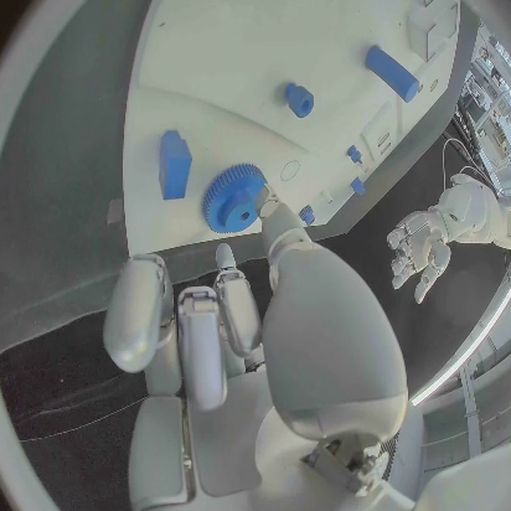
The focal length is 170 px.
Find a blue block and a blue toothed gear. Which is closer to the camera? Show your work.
Blue block: at (174, 156), depth ≈ 5.9 cm
Blue toothed gear: at (228, 204), depth ≈ 12.0 cm
Depths: 5.9 < 12.0
Closer: blue block
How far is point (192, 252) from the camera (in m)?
0.18
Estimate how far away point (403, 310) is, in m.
0.82
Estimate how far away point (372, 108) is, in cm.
13.3
